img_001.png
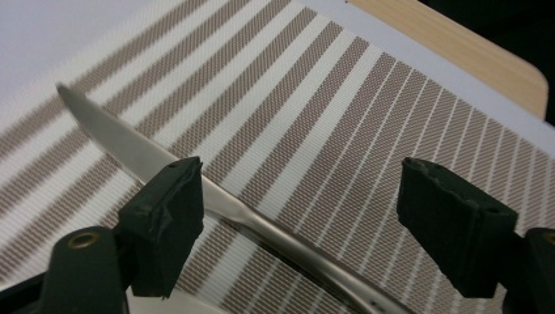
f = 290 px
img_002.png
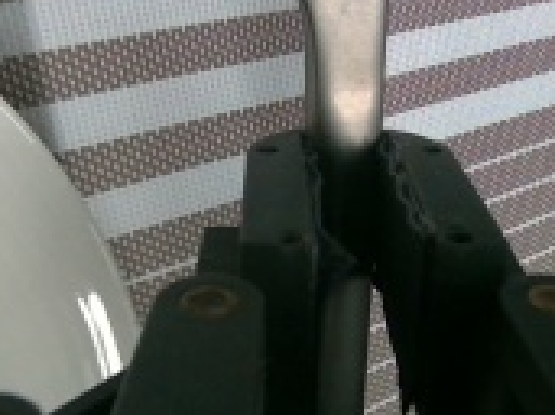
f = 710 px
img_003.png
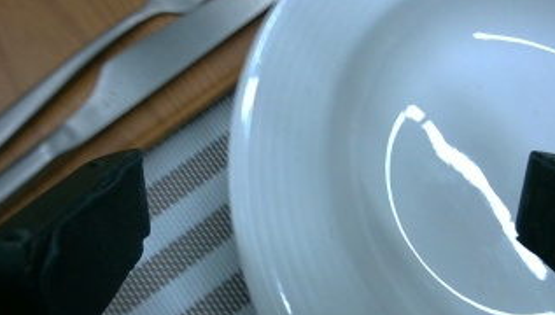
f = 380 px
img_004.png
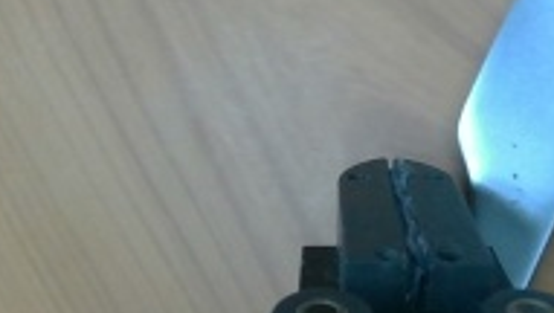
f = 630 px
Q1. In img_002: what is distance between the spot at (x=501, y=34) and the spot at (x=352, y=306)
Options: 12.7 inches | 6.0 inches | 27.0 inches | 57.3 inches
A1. 6.0 inches

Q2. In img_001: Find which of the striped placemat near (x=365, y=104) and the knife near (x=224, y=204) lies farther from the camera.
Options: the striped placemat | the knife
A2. the striped placemat

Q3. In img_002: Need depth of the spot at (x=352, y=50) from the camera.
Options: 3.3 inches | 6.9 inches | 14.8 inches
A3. 3.3 inches

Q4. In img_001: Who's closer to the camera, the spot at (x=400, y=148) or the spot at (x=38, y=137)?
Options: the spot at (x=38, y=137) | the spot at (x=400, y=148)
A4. the spot at (x=38, y=137)

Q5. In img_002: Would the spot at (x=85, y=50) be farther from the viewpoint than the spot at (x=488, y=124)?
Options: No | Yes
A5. No

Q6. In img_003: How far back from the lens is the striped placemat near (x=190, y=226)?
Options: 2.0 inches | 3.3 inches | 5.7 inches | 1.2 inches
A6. 5.7 inches

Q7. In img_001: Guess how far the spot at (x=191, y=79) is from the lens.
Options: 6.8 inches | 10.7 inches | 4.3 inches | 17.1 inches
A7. 6.8 inches

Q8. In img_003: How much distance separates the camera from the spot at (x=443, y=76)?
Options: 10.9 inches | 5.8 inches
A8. 5.8 inches

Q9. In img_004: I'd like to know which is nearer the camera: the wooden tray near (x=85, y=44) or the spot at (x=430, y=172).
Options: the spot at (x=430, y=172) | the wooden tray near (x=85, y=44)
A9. the spot at (x=430, y=172)

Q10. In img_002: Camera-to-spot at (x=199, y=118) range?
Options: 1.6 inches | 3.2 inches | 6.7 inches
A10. 6.7 inches

